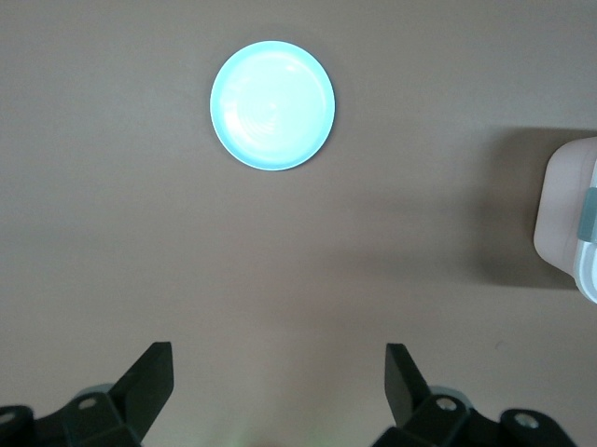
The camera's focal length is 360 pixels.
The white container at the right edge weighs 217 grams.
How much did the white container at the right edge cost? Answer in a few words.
Can't tell from the photo.

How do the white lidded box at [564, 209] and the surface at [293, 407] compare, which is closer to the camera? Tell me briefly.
The white lidded box at [564, 209] is nearer the lens.

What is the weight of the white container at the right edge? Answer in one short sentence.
The white container weighs 217 grams.

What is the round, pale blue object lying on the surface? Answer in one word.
Plate

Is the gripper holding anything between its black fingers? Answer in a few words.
No, it's empty.

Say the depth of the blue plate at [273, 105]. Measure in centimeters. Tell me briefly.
It's about 54.9 centimeters away.

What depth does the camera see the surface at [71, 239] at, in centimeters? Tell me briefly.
Roughly 59.9 centimeters from the viewpoint.

